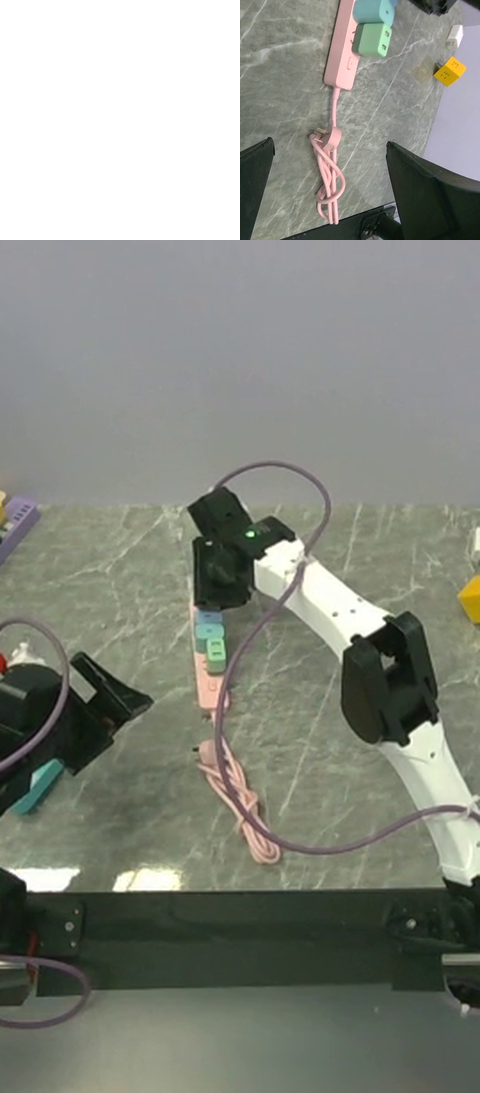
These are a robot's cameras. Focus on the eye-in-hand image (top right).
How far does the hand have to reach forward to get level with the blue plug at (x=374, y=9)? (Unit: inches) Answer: 7.3 in ahead.
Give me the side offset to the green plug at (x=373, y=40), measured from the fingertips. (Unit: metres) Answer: For the green plug at (x=373, y=40): 0.051 m to the right.
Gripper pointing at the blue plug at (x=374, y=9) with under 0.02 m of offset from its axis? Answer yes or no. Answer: No
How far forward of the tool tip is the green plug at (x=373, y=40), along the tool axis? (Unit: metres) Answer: Estimated 0.165 m.
